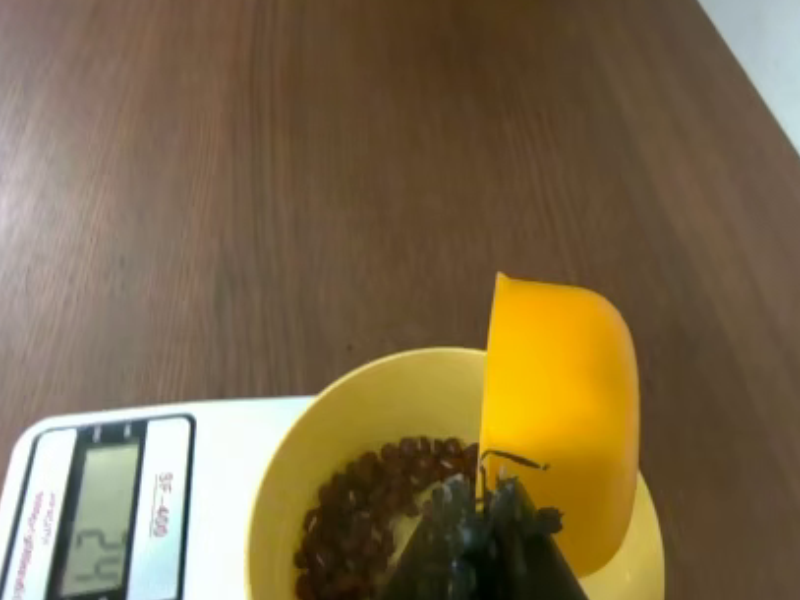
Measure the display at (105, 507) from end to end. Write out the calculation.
True span ≈ 5.0 cm
Endpoints: (89, 593), (118, 444)
Span in pixels = √((118 - 89)² + (593 - 444)²) = 152 px
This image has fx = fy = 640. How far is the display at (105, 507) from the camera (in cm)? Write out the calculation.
Distance from the camera = focal length × true span / span in pixels = 640 × 5.0 / 152 = 21.1 cm
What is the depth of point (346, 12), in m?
0.48
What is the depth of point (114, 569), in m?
0.21
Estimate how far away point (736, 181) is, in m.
0.47
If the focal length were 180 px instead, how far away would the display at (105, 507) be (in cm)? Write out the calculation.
Distance from the camera = focal length × true span / span in pixels = 180 × 5.0 / 152 = 5.9 cm
